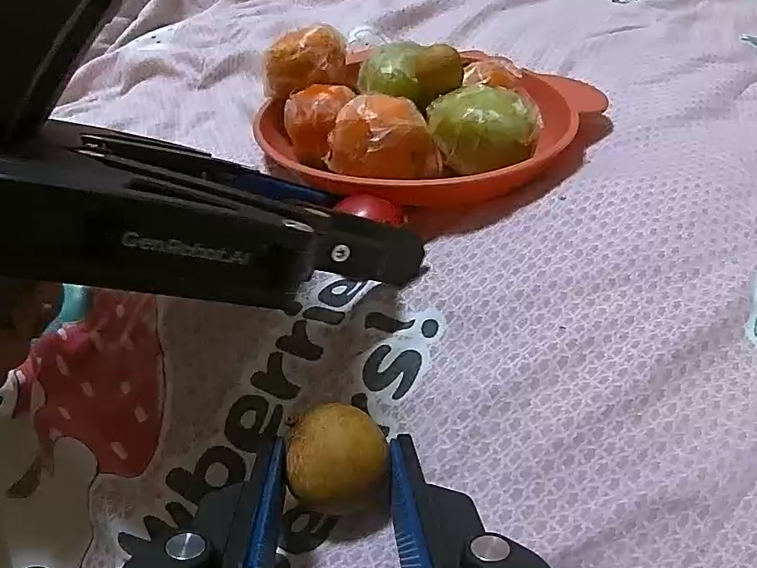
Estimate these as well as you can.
Find the true width of the yellow-brown fruit.
Answer:
Maybe 2.3 centimeters.
